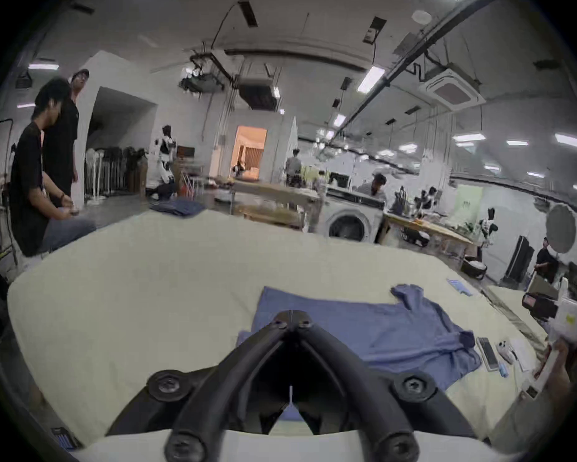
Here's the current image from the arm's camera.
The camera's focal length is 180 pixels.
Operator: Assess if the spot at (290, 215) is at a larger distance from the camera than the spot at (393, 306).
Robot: Yes.
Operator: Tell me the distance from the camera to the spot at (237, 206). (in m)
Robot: About 1.91 m from the camera.
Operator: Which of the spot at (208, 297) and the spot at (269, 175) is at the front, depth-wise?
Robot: The closer one is the spot at (208, 297).
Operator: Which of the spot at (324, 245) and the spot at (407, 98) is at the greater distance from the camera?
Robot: The spot at (407, 98) is the farther one.
